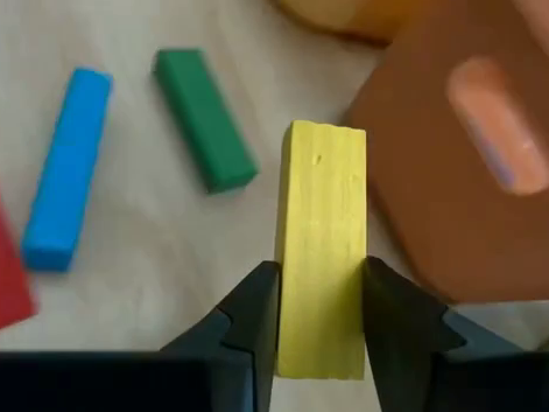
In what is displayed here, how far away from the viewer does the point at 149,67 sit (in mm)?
195

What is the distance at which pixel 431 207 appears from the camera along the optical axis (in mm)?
190

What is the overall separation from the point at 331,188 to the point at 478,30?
0.10 meters

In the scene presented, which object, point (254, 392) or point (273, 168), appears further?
point (273, 168)

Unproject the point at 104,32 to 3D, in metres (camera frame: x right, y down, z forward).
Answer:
(-0.085, -0.087, 0.190)

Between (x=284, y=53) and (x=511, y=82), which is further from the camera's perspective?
(x=284, y=53)

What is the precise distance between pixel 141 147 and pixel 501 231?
16.5 cm

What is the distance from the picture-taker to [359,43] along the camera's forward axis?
29.8 cm

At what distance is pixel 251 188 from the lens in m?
0.19

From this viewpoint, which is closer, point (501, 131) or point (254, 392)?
point (254, 392)

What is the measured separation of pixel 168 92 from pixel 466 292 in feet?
0.60

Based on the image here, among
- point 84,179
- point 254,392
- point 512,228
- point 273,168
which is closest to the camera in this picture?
point 254,392

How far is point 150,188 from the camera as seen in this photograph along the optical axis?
0.17 m

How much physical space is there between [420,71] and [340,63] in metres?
0.11

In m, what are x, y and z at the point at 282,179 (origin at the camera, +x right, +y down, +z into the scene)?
(0.003, -0.008, 0.115)

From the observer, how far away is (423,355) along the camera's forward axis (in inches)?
2.45

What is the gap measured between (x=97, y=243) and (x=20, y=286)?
3.0 centimetres

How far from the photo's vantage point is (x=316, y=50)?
26.8 centimetres

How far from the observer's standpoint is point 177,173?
177mm

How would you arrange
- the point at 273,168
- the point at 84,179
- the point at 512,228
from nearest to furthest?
the point at 84,179, the point at 512,228, the point at 273,168

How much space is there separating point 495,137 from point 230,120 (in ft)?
0.89

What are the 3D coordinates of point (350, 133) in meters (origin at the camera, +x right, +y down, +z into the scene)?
(0.023, -0.022, 0.116)

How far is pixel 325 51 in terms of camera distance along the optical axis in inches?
10.72
